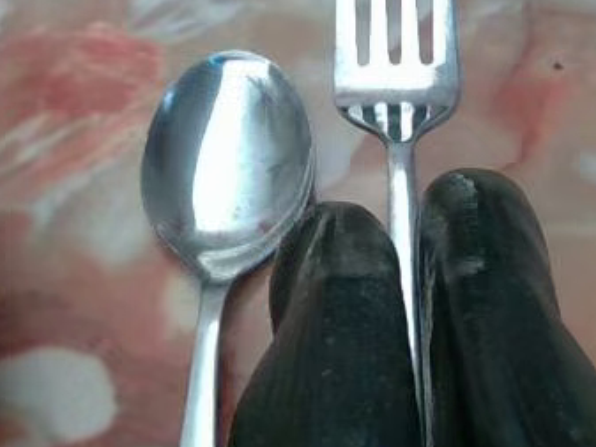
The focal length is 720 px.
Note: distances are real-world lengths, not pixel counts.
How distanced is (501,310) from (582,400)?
0.038 ft

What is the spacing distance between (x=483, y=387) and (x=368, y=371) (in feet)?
0.034

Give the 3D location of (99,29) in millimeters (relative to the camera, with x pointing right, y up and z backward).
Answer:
(-63, 62, -230)

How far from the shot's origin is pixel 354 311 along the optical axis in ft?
0.235

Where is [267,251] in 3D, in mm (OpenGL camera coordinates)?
(-6, -6, -159)

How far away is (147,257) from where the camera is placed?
170mm

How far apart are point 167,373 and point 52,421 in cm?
2.3

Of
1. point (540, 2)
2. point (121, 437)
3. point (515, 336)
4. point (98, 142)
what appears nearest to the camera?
point (515, 336)

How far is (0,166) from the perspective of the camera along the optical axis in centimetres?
19.3

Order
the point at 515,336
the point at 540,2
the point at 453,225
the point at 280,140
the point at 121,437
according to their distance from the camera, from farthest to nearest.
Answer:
1. the point at 540,2
2. the point at 280,140
3. the point at 121,437
4. the point at 453,225
5. the point at 515,336

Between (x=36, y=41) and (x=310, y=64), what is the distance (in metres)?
0.088

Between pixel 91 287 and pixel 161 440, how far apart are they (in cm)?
4.2

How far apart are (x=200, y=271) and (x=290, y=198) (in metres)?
0.026

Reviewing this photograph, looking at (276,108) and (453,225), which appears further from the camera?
(276,108)

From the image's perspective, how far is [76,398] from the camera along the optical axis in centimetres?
14.8

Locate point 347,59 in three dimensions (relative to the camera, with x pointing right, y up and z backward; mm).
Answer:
(10, 32, -136)

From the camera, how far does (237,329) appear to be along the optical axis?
0.507ft

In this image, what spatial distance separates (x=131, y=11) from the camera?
9.25 inches

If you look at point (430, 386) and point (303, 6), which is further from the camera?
point (303, 6)

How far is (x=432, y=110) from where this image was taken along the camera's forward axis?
0.127m

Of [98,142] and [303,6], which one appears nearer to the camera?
[98,142]

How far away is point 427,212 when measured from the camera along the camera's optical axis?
98 millimetres

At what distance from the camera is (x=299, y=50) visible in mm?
216
